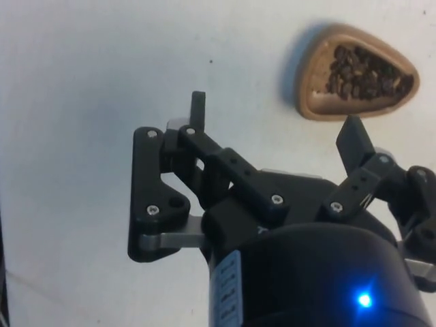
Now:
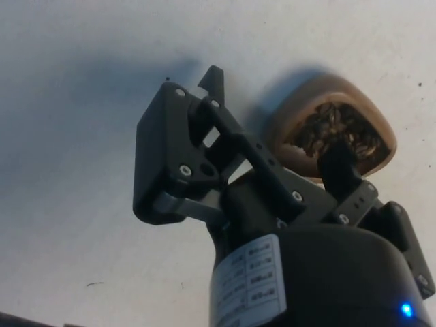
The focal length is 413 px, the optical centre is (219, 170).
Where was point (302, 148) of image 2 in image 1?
[335, 94]
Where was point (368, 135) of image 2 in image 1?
[389, 68]
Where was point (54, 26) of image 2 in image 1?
[128, 44]
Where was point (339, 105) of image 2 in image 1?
[352, 49]
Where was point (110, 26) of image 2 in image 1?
[162, 34]
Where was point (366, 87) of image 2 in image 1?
[373, 27]
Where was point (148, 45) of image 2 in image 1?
[190, 40]
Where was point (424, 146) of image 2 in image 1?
out of view
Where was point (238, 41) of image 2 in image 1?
[252, 19]
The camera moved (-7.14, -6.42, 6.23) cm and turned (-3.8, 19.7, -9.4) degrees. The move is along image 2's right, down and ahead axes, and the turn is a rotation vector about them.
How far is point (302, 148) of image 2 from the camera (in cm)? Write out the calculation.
Same point in image 1: (335, 94)
Lens distortion: small
Corrected for the turn = (335, 94) rotated by (3.8, -19.7, 9.4) degrees = (204, 77)
Shift in x = 204 − 302 = -98 px
Pixels from centre = 204 − 219 = -15 px
Depth = (focal length × move right − pixels from centre × move ahead) ÷ shift = (413 × (-7.14) − (-15) × 6.23) ÷ (-98) = (-2948.82 − (-93.45)) ÷ (-98) = -2855.37 ÷ (-98) = 29.1 cm
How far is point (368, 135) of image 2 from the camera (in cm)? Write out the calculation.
Same point in image 1: (389, 68)
Lens distortion: small
Corrected for the turn = (389, 68) rotated by (3.8, -19.7, 9.4) degrees = (255, 64)
Shift in x = 255 − 368 = -113 px
Pixels from centre = 255 − 219 = 36 px
Depth = (focal length × move right − pixels from centre × move ahead) ÷ shift = (413 × (-7.14) − 36 × 6.23) ÷ (-113) = (-2948.82 − 224.28) ÷ (-113) = -3173.1 ÷ (-113) = 28.1 cm
